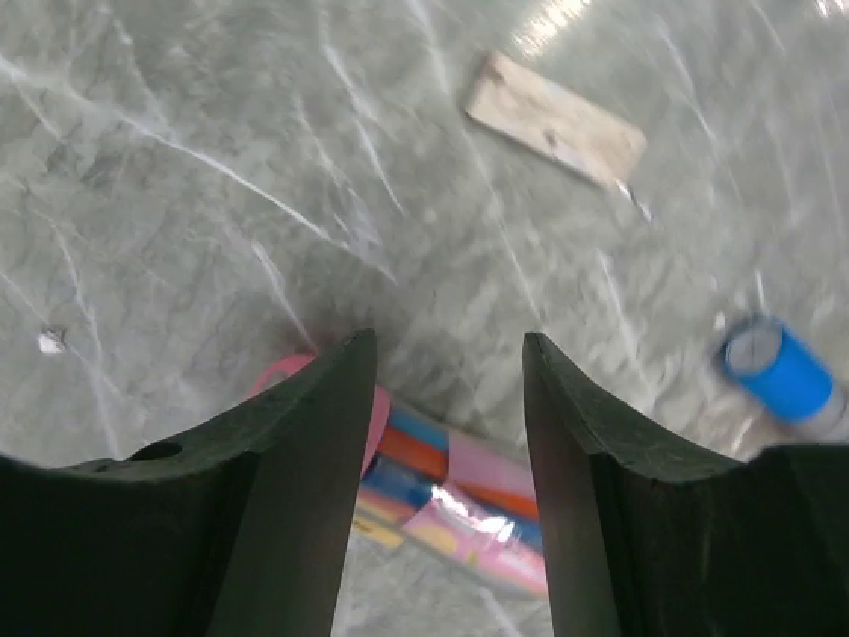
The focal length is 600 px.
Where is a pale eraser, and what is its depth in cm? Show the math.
Position in the image: (513, 100)
Edge pixels: (477, 80), (634, 166)
Size in pixels = sqrt((634 - 477)^2 + (166 - 80)^2) = 179 px
Actual size ≈ 6.0 cm
Depth = focal length * actual size / size in pixels = 600 * 6.0 / 179 = 20.1 cm
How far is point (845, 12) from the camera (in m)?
0.188
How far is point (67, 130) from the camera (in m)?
0.178
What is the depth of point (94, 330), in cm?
20.4
